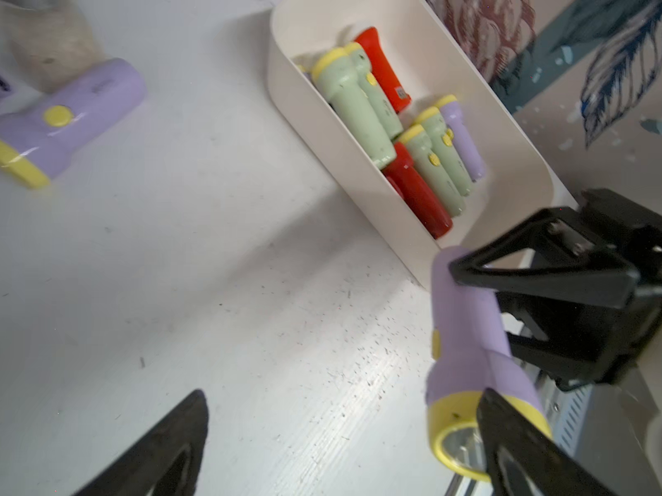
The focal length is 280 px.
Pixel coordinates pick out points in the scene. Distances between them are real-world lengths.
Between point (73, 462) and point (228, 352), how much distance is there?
0.367 feet

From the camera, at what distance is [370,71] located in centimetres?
35.2

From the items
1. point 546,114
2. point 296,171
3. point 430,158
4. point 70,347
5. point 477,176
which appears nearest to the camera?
point 70,347

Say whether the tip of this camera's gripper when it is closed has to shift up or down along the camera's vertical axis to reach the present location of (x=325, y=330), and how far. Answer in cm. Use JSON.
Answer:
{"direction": "down", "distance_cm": 3.0}

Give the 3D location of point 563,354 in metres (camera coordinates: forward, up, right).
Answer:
(0.159, -0.059, 0.136)

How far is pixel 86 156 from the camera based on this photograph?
0.250 metres

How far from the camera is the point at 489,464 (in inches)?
3.45

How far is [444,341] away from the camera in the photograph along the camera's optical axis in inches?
5.51

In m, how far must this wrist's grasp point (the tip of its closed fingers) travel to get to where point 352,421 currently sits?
0.205

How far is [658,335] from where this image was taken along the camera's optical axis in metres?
0.142

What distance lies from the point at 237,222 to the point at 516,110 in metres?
0.635

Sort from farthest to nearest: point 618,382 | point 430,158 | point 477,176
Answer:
point 477,176, point 430,158, point 618,382

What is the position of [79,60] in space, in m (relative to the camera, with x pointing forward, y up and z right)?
(0.233, 0.144, -0.205)

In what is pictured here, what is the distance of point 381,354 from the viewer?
0.300 meters

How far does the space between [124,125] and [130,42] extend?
0.095 metres

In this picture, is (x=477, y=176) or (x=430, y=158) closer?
(x=430, y=158)

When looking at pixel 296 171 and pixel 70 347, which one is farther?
pixel 296 171

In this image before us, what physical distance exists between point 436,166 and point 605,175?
1.529 ft

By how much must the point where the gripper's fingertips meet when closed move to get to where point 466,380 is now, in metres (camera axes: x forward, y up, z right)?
(0.016, -0.001, 0.051)

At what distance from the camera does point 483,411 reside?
9.2 cm

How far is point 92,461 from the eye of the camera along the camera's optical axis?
202 millimetres

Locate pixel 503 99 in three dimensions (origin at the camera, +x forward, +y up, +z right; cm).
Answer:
(59.2, 30.5, 37.9)

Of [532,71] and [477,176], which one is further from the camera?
[532,71]

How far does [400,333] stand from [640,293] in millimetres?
210

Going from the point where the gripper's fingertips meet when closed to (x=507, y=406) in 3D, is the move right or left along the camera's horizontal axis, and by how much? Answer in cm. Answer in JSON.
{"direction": "right", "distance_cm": 4.9}

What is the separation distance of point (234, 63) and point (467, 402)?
1.254 ft

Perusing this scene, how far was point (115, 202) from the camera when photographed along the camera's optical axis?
9.77 inches
